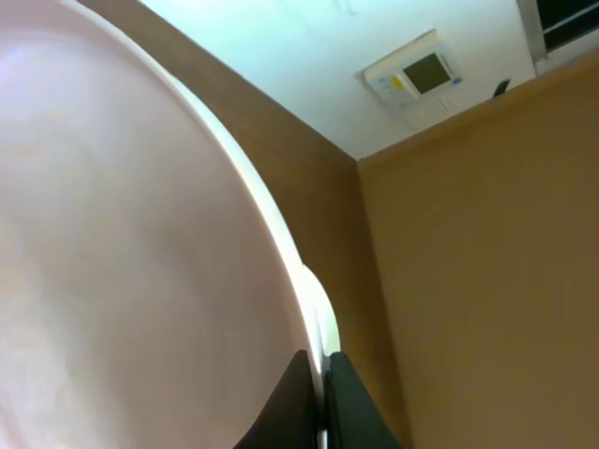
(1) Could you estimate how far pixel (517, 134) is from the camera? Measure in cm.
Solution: 67.8 centimeters or so.
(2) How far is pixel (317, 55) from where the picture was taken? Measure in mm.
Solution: The camera is 586 millimeters from pixel (317, 55).
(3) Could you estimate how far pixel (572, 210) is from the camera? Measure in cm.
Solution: It's roughly 60.7 centimeters from the lens.
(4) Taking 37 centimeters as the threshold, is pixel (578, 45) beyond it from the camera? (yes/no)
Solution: Yes.
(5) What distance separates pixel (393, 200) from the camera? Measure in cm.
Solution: That's 78.9 centimeters.
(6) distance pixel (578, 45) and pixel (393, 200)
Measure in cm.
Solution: They're about 40.6 centimeters apart.
